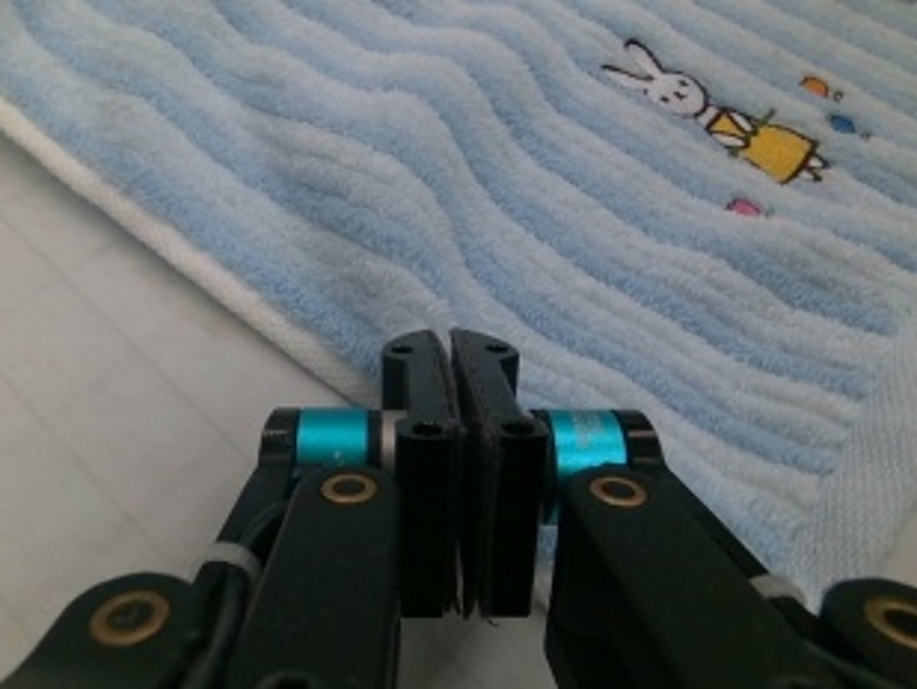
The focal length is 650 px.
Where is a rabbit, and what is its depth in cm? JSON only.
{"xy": [761, 141], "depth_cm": 16.4}
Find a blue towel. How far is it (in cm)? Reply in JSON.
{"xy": [675, 188], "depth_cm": 15.3}
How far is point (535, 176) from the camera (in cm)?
15.1
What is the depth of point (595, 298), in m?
0.134
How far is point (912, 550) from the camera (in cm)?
11.3
